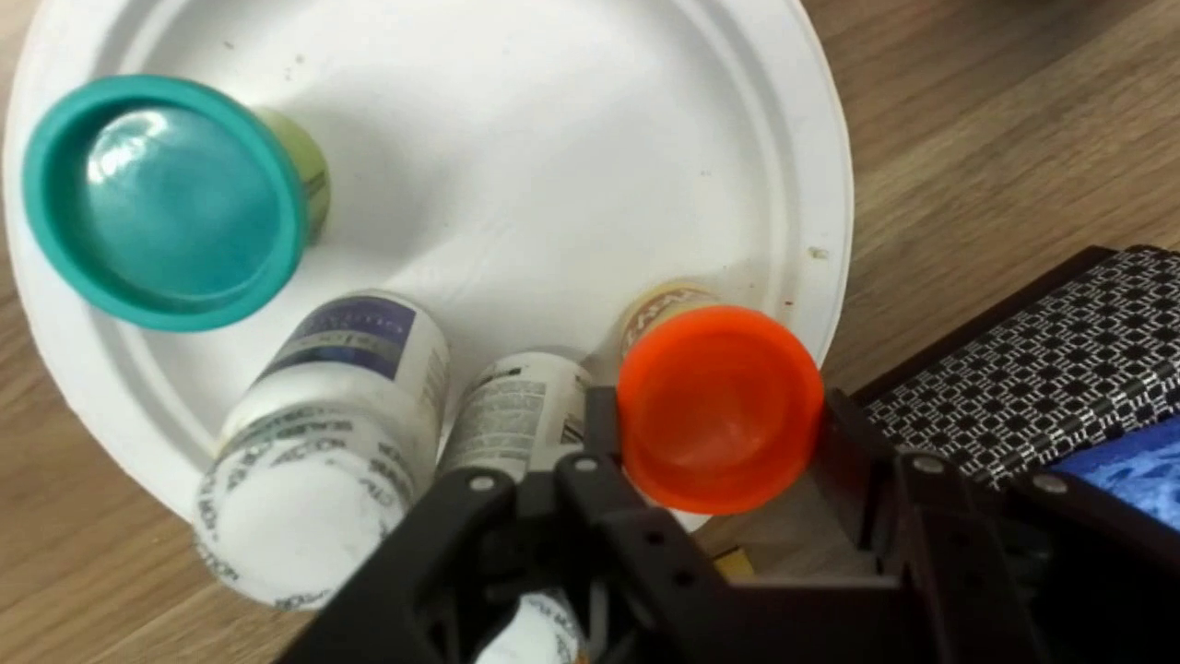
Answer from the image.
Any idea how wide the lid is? 4.8 cm.
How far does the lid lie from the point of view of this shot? 16.0 cm.
